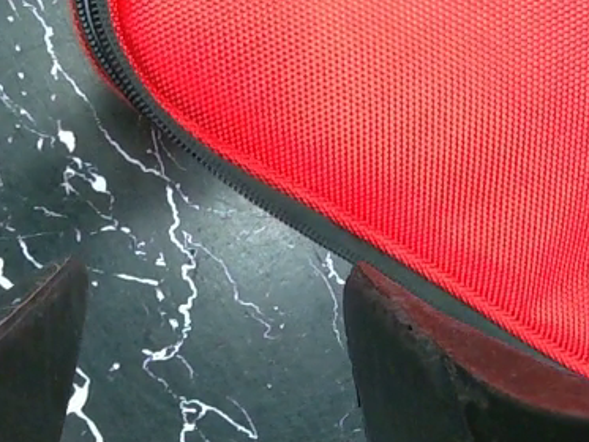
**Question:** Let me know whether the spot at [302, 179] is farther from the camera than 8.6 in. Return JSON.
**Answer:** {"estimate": false}

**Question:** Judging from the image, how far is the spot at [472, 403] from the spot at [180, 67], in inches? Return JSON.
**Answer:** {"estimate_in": 4.2}

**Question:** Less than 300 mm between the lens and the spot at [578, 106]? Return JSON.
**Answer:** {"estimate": true}

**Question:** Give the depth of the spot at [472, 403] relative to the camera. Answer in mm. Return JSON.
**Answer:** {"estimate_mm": 75}

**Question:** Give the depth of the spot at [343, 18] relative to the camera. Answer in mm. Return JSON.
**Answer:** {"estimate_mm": 153}

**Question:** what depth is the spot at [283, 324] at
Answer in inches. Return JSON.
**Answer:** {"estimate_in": 11.1}

